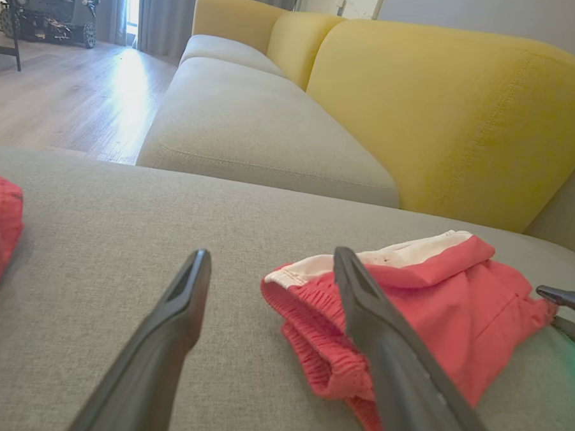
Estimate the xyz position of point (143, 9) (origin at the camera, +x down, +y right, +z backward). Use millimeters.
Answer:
(-1982, -1373, -2950)

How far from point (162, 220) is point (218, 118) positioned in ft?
1.42

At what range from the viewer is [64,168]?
343 mm

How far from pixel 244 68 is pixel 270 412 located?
1.39 meters

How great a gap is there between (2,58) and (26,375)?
250.7 cm

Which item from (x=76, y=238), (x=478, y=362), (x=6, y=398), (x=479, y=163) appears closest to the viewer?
(x=6, y=398)

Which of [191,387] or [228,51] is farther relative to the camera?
[228,51]

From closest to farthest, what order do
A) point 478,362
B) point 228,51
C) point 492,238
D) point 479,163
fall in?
point 478,362 → point 492,238 → point 479,163 → point 228,51

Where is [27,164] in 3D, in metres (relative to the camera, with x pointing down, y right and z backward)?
(-0.057, -0.290, -0.328)

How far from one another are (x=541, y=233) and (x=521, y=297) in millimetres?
607

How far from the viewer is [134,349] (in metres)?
0.06

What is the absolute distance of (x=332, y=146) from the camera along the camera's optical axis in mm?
732

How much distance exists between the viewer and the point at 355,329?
8.2 cm

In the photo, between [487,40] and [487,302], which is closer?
[487,302]

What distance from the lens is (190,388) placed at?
0.559ft

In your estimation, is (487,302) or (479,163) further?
(479,163)

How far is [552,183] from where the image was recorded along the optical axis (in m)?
0.70

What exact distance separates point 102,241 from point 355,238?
25.7 cm

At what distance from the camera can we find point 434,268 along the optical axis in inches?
11.15

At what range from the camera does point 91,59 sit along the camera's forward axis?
2279 millimetres

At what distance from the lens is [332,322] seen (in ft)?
0.59

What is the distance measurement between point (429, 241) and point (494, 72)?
0.46 meters

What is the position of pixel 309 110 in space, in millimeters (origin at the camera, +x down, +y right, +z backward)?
(-327, 67, -994)
